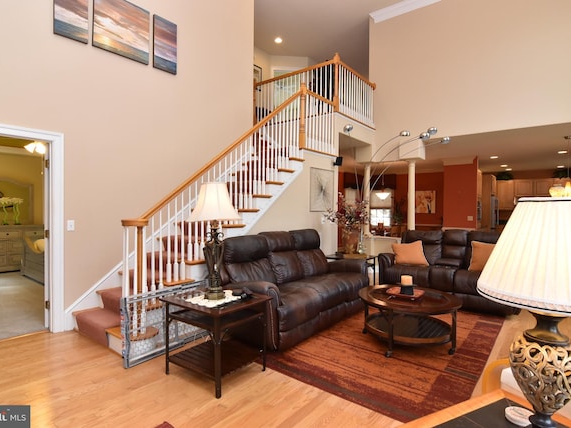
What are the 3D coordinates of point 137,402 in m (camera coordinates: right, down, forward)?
(-1.04, 1.32, 2.31)

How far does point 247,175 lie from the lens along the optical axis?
4.83 metres

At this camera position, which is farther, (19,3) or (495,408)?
(19,3)

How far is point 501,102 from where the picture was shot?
18.6 ft

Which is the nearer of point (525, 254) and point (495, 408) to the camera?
point (525, 254)

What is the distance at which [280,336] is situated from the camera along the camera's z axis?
9.93ft

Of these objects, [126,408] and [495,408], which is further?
[126,408]

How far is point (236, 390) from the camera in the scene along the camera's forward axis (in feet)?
8.15

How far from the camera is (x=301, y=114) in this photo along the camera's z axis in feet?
17.0

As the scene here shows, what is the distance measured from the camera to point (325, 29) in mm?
7767

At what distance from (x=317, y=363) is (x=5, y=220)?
7710 millimetres

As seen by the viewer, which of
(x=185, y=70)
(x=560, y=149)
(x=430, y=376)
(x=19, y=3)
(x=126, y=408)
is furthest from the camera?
(x=560, y=149)

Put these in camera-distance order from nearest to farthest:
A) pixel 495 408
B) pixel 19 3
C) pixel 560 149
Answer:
pixel 495 408 < pixel 19 3 < pixel 560 149

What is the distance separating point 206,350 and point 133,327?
729 millimetres

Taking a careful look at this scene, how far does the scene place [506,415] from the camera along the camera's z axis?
1.20 meters

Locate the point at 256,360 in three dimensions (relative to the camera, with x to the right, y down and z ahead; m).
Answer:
(-0.26, 1.30, 2.95)

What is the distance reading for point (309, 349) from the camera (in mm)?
3191

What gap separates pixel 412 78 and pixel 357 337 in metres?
5.40

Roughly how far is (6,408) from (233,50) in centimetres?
542

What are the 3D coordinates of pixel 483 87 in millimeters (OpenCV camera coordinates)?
(3455, -2210, 5842)

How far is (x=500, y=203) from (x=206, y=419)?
35.6 ft

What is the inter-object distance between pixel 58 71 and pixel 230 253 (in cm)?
277

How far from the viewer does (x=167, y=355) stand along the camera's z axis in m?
2.72
